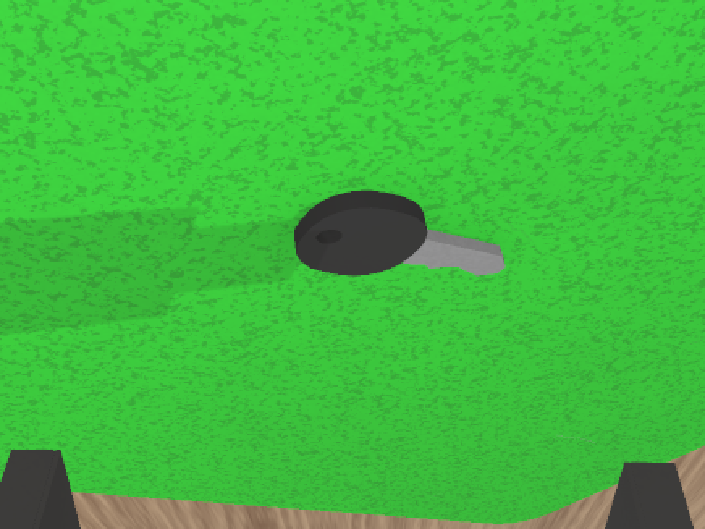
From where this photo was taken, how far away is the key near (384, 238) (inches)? The depth is 6.3 inches.
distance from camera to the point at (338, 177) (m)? Depth: 0.150 meters.
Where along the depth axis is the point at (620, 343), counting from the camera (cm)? It's about 21.6 centimeters away.
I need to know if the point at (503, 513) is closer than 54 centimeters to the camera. Yes
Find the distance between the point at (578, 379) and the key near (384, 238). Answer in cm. Looks like 8.8 centimeters.
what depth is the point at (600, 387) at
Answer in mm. It's 236 millimeters away.
